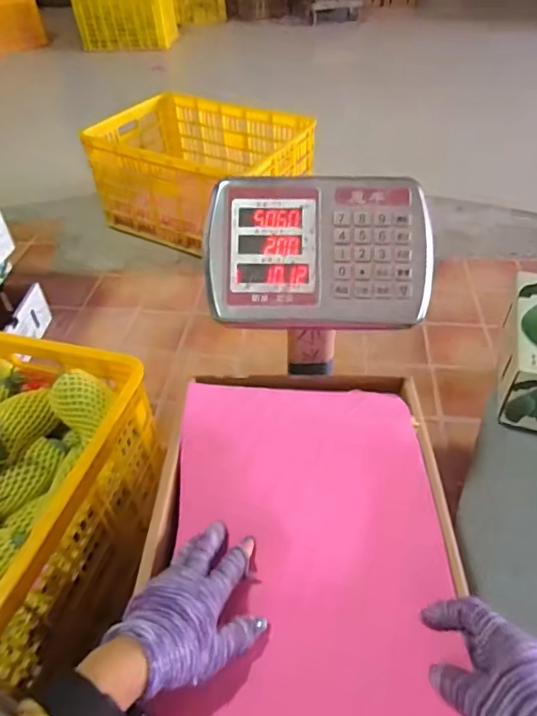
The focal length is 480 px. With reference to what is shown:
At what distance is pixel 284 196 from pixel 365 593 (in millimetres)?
397

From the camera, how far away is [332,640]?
382mm

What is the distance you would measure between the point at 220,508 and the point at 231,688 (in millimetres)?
155

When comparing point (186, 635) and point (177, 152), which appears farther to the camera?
point (177, 152)

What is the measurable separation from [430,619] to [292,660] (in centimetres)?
11.0

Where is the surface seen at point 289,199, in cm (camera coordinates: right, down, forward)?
(2.3, -17.5, 52.2)

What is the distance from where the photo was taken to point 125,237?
1.544m

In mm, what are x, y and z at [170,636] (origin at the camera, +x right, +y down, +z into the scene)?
(-64, 181, 323)

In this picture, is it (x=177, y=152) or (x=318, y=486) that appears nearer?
(x=318, y=486)

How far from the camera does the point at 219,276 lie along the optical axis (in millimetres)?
519

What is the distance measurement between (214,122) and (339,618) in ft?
5.005

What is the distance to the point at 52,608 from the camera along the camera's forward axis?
61.3 cm

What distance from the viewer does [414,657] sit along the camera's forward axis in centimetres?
36.6

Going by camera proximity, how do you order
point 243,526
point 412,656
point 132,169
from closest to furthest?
point 412,656 → point 243,526 → point 132,169

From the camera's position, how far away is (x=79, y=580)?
670 millimetres

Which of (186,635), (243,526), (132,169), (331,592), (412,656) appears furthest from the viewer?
(132,169)

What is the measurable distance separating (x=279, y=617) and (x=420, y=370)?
76.6 centimetres

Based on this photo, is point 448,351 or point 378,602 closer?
point 378,602

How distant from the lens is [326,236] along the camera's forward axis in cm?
51.4

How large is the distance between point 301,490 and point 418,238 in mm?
291

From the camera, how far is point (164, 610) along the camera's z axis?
0.338m

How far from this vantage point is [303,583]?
411 mm

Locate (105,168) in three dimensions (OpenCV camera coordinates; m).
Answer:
(-0.462, -0.540, 1.371)
